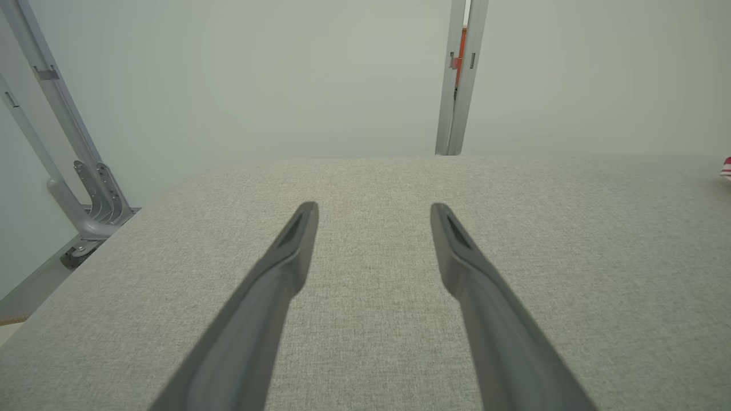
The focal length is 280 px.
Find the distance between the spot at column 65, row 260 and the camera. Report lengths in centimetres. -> 70.9 centimetres
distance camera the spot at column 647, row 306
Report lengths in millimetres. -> 214 millimetres
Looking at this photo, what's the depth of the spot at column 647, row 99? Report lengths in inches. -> 27.6 inches
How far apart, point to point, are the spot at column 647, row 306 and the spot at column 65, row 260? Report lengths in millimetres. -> 1153 millimetres
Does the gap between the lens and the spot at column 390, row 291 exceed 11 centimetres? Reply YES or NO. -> YES
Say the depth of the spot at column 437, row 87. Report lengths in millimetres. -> 693 millimetres
